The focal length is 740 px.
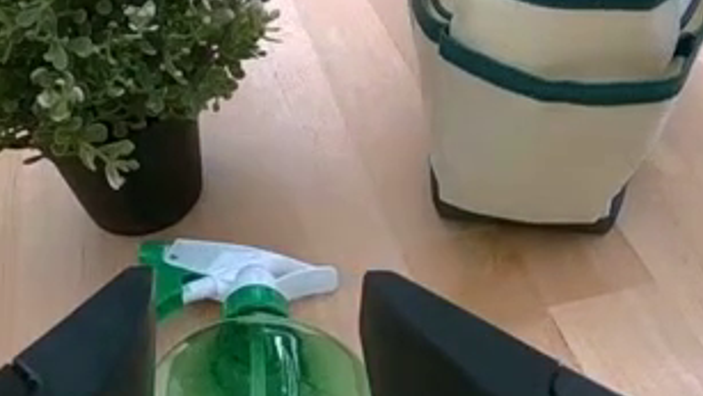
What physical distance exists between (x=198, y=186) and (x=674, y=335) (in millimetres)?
218

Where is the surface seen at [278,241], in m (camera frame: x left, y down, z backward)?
(0.036, 0.021, -0.361)

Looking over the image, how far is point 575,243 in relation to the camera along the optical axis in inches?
13.93

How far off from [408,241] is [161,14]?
16.3 cm

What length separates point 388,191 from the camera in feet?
1.25

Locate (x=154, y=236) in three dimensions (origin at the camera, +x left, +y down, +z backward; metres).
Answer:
(0.100, 0.020, -0.368)

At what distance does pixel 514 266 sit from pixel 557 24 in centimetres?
12.2

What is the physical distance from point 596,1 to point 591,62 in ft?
0.07

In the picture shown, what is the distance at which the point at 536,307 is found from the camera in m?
0.33

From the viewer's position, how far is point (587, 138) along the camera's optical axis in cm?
29.4

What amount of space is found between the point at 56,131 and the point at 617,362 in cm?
23.0

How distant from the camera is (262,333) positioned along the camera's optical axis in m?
0.24

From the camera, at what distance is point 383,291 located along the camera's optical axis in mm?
100

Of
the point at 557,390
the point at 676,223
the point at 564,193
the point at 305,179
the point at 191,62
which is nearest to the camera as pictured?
the point at 557,390

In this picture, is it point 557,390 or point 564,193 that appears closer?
point 557,390

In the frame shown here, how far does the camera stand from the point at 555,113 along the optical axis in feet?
0.94

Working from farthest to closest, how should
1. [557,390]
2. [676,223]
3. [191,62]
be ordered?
[676,223] > [191,62] > [557,390]

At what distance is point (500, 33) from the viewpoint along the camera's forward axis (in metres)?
0.28

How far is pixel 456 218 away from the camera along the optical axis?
0.37 m

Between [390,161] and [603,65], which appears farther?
[390,161]

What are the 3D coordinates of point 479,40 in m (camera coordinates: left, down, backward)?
(-0.044, -0.057, -0.281)

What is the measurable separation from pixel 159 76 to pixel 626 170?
18.4 cm

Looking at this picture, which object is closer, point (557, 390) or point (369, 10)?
point (557, 390)
